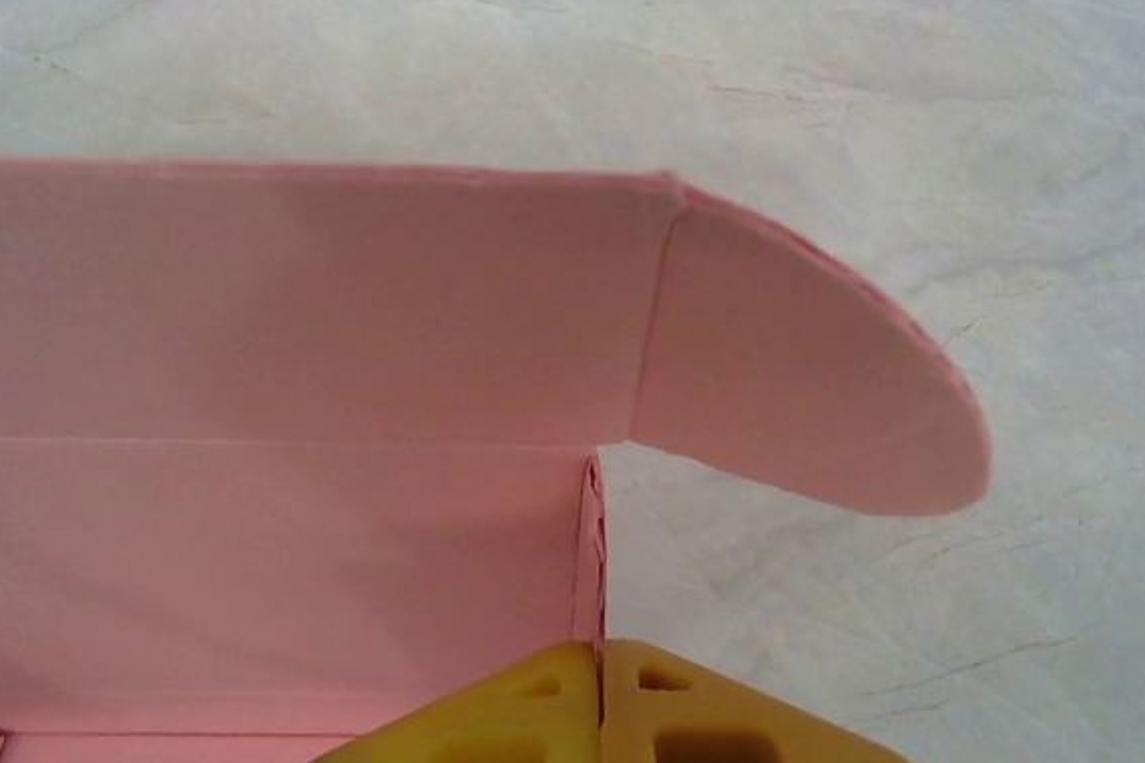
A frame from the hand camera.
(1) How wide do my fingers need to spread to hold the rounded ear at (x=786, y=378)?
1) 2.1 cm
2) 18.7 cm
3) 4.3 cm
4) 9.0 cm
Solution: 3
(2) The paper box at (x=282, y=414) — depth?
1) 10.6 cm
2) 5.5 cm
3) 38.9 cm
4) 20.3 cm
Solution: 1
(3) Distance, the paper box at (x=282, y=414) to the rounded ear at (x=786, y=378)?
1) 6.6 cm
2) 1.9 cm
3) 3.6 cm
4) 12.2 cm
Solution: 1
